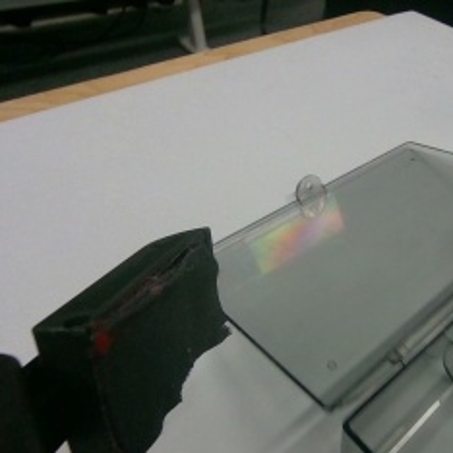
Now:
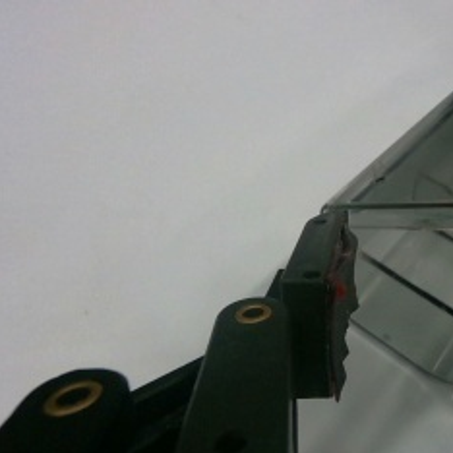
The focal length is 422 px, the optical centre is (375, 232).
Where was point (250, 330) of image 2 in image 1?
on the gripper
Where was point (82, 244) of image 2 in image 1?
hidden
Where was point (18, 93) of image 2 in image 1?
[73, 218]
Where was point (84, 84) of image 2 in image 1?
[134, 208]
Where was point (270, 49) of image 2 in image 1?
[313, 170]
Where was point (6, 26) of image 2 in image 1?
[74, 141]
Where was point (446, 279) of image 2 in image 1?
out of view
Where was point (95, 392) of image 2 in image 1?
on the gripper
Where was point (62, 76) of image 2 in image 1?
[116, 199]
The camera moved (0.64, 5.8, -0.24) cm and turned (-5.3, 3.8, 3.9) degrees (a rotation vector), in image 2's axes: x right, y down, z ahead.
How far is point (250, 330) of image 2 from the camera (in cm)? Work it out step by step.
In image 1: it moves with the camera, so can't triangulate
Depth: about 6.9 cm
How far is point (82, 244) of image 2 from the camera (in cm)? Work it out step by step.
In image 1: hidden, so can't triangulate
Depth: about 17.1 cm
